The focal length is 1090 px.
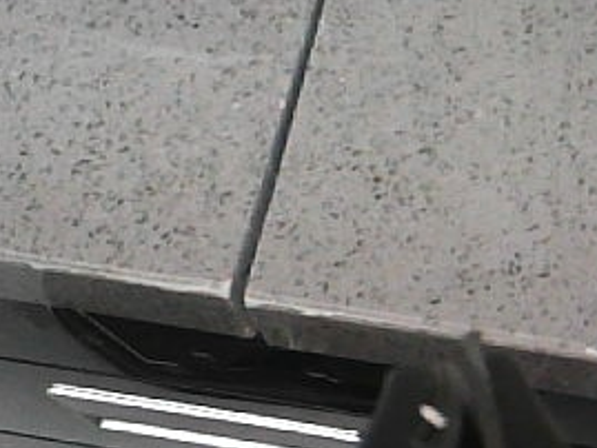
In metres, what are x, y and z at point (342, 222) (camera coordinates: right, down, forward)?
(0.012, 0.000, 0.309)

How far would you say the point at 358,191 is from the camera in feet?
1.03

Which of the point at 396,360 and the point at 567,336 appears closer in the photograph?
the point at 567,336

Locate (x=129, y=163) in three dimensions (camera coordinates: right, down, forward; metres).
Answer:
(-0.049, -0.018, 0.328)

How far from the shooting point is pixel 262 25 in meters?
0.34

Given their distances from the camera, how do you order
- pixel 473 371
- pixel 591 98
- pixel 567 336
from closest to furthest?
pixel 473 371, pixel 567 336, pixel 591 98

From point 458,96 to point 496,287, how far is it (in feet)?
0.20

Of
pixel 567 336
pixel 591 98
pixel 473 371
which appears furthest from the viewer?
pixel 591 98

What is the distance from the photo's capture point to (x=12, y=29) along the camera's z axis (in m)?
0.35

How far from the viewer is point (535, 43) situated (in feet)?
1.06

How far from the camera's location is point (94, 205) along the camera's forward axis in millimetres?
324

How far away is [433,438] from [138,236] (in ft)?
0.75

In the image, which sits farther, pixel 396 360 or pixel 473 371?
pixel 396 360

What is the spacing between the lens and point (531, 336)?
0.29 metres

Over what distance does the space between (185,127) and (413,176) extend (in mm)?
70

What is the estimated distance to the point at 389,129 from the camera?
1.047 ft

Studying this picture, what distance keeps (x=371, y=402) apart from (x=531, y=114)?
0.16m

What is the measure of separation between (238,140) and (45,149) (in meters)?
0.06

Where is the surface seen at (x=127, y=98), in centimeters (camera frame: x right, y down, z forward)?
(-5.1, -3.8, 33.7)

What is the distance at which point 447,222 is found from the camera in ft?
1.00

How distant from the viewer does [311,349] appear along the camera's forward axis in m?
0.32
